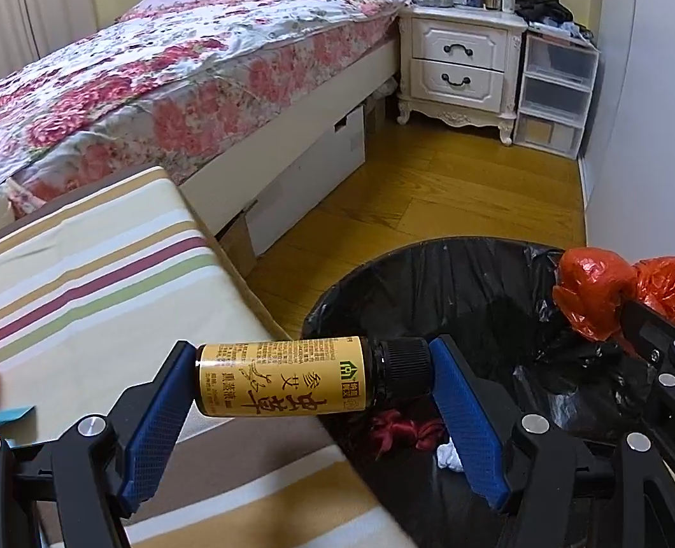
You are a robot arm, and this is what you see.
* **line length the black-lined trash bin at (339, 295) to the small amber bottle at (285, 377):** 192 mm
* **the black-lined trash bin at (339, 295) camera distance:** 299 mm
* **more distant: the floral bed at (180, 75) or pixel (85, 36):** Pixel (85, 36)
* **pixel (532, 358) depth value:** 317 mm
* **estimated 3D distance, the floral bed at (180, 75) to pixel (437, 35):** 1192 mm
* **sensor-to-small amber bottle at (285, 377) distance:** 108 mm
* **pixel (437, 35) range from camera:** 1359 mm
* **depth to pixel (352, 35):** 1102 mm
